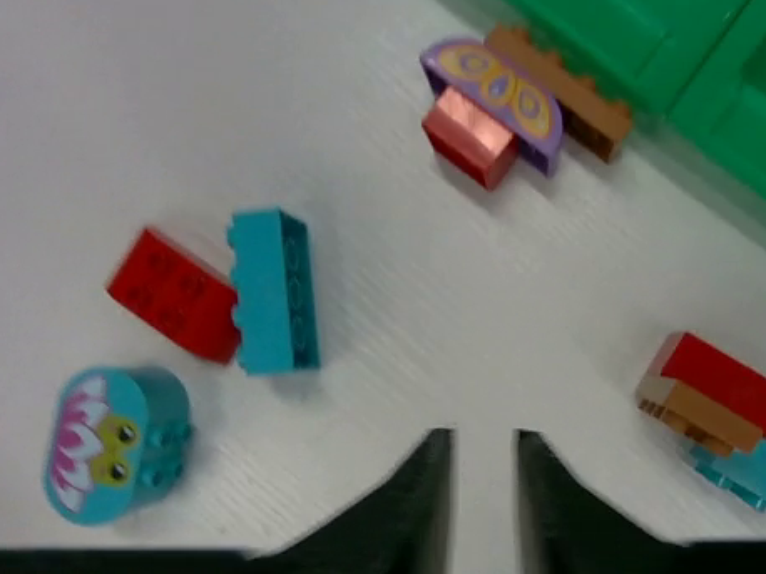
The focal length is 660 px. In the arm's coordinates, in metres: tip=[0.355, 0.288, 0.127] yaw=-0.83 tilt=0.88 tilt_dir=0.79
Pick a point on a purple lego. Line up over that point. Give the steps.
Purple lego: pixel (500, 89)
Going straight down, the gripper lands at: (506, 406)
Error right in the image ~ 0.000 m
Error up in the image ~ 0.118 m
Image right, in the arm's axes = (cos(yaw), sin(yaw)) = (cos(-0.83), sin(-0.83)) = (0.675, -0.738)
Image up, in the arm's axes = (-sin(yaw), cos(yaw)) = (0.738, 0.675)
Move = error right * image right + error up * image up = 0.000 * (0.675, -0.738) + 0.118 * (0.738, 0.675) = (0.087, 0.080) m
New position = tip + move = (0.355, 0.288) + (0.087, 0.080) = (0.442, 0.368) m
Distance to move = sqrt(0.087**2 + 0.080**2) = 0.118 m
Lined up to begin with (within 0.02 m)? 0.118 >= 0.02, so no
